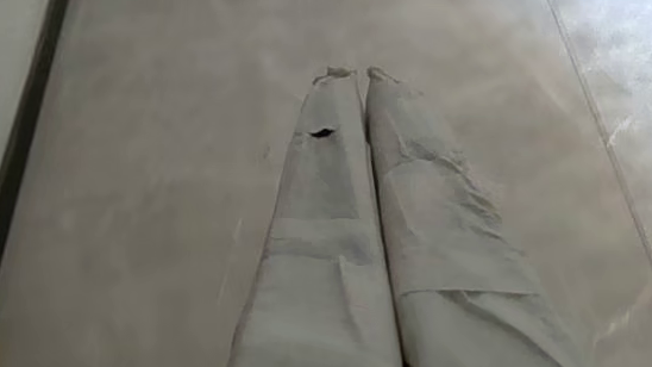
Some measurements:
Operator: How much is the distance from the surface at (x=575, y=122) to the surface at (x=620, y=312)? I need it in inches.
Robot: 11.4 inches
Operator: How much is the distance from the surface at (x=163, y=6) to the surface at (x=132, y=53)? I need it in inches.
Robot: 4.6 inches
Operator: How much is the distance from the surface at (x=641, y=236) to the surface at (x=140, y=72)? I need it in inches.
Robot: 27.9 inches
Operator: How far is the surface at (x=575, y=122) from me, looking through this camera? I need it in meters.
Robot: 1.061 meters
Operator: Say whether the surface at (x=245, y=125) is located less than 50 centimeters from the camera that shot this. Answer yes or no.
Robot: No
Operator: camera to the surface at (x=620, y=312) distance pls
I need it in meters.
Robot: 0.880 meters
